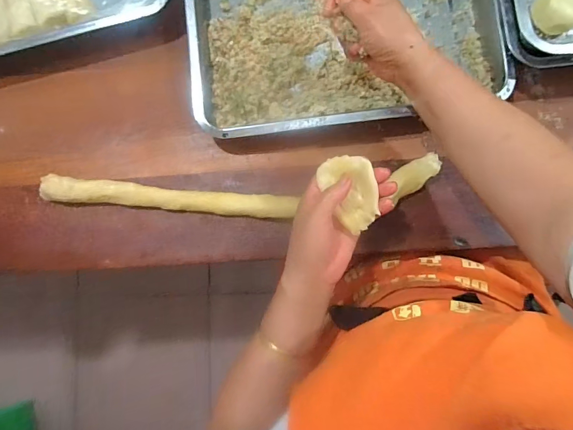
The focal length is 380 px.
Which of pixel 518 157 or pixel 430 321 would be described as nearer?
pixel 430 321

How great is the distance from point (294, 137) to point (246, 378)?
0.996 feet

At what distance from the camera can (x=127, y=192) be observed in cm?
49.2

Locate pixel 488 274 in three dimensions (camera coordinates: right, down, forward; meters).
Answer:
(0.257, 0.076, 0.482)

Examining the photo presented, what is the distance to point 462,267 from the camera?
1.628 feet

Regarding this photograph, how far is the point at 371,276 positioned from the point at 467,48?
32.7 cm

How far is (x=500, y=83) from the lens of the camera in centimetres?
46.5

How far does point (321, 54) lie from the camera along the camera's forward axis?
511 millimetres

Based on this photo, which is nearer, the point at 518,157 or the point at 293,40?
the point at 518,157

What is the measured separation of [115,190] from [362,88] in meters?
0.35

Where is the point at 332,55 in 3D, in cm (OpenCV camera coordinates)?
(6.1, -21.4, 50.7)

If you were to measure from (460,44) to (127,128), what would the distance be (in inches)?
18.13

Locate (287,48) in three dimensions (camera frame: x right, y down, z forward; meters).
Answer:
(0.001, -0.222, 0.506)

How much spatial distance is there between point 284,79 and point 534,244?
1.127ft

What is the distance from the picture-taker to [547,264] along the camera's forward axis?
0.33m

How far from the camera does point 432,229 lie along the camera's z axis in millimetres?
495

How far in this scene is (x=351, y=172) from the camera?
15.51 inches

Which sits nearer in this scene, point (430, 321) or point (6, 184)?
point (430, 321)

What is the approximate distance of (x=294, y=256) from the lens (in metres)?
0.38

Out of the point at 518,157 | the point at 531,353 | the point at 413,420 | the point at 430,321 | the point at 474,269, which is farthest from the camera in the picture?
the point at 474,269

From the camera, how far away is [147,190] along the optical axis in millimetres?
493

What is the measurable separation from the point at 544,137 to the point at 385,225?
20.7 centimetres

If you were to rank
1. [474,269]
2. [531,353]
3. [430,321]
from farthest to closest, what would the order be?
1. [474,269]
2. [430,321]
3. [531,353]
